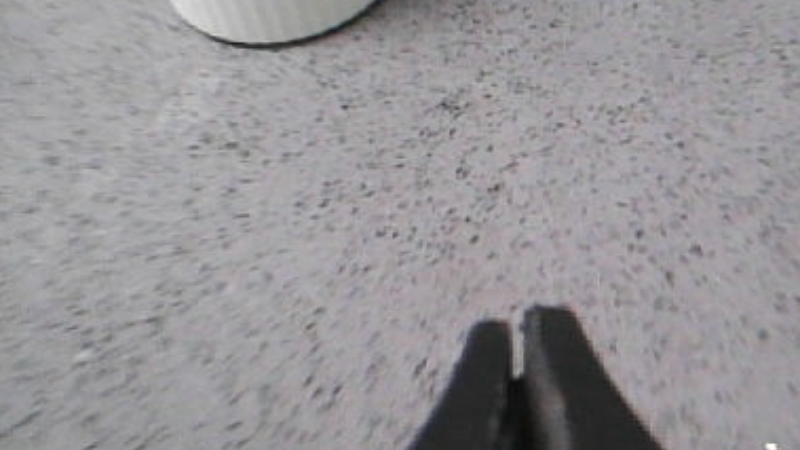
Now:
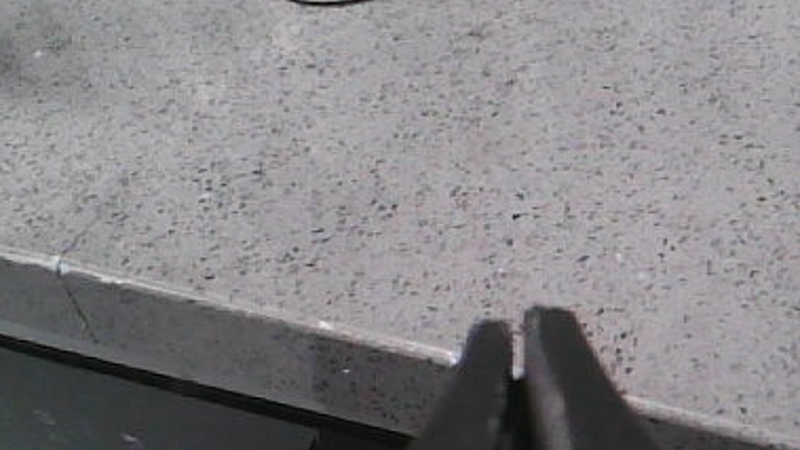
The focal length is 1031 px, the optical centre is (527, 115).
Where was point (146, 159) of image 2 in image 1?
[7, 289]
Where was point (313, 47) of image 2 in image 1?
[235, 114]
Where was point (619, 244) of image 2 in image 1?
out of view
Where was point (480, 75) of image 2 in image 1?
[454, 174]
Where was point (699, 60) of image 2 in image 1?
[745, 169]
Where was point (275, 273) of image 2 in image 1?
out of view
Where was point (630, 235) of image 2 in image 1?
out of view
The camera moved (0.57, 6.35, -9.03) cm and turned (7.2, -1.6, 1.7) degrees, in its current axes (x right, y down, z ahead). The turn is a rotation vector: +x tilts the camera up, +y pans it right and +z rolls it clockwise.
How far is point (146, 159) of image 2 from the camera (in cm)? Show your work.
Same point in image 1: (7, 289)
Lens distortion: small
With the camera's turn undone = (7, 289) rotated by (-7.2, 1.6, -1.7) degrees = (35, 438)
Parallax in y = 438 − 159 = 279 px
Pixels from centre = 438 − 115 = 323 px
Depth = (focal length × move down − pixels from centre × move ahead) / parallax = (1031 × 6.35 − 323 × (-9.03)) / 279 = (6546.85 − (-2916.69)) / 279 = 9463.54 / 279 = 33.9 cm
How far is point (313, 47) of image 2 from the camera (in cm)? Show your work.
Same point in image 1: (235, 114)
Lens distortion: small
With the camera's turn undone = (235, 114) rotated by (-7.2, 1.6, -1.7) degrees = (266, 252)
Parallax in y = 252 − 47 = 205 px
Pixels from centre = 252 − 115 = 137 px
Depth = (focal length × move down − pixels from centre × move ahead) / parallax = (1031 × 6.35 − 137 × (-9.03)) / 205 = (6546.85 − (-1237.11)) / 205 = 7783.96 / 205 = 38.0 cm
